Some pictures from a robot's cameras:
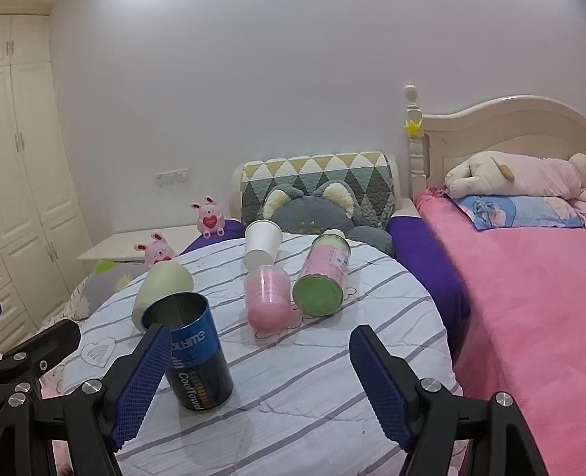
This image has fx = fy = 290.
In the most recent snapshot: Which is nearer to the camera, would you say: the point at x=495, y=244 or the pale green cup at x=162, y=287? The pale green cup at x=162, y=287
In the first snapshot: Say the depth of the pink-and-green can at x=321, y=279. About 0.344 m
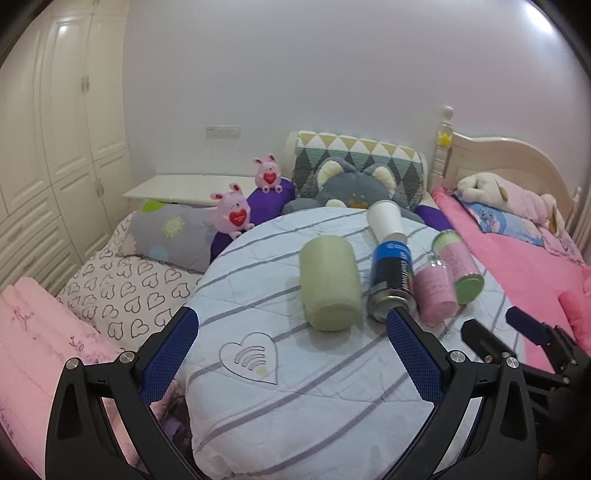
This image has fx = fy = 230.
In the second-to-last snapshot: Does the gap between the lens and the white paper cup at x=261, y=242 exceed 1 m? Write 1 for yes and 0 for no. 0
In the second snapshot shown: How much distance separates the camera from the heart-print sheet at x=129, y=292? About 0.790 m
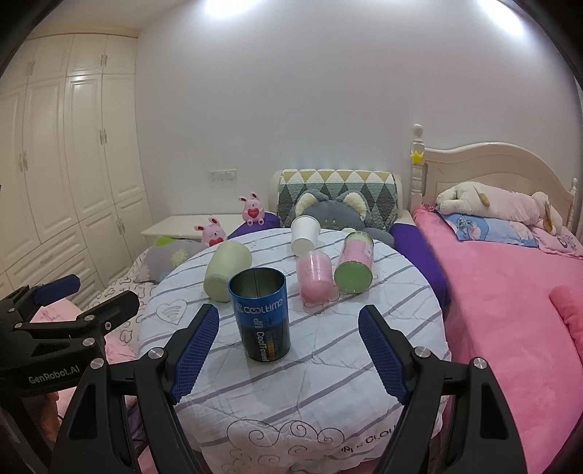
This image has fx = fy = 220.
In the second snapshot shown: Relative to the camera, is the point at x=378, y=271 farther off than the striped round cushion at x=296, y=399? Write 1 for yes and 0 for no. 1
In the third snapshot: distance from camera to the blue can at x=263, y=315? About 0.226 m
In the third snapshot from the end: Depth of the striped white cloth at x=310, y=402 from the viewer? About 0.239 m
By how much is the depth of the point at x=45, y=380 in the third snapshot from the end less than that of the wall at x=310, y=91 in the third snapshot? 0.375 m
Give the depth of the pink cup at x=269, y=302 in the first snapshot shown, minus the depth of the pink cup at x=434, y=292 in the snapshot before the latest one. 0.078 m
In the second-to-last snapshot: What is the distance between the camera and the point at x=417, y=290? About 0.279 m
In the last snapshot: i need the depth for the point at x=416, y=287 About 0.361 m
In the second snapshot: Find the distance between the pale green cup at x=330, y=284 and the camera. About 0.238 m
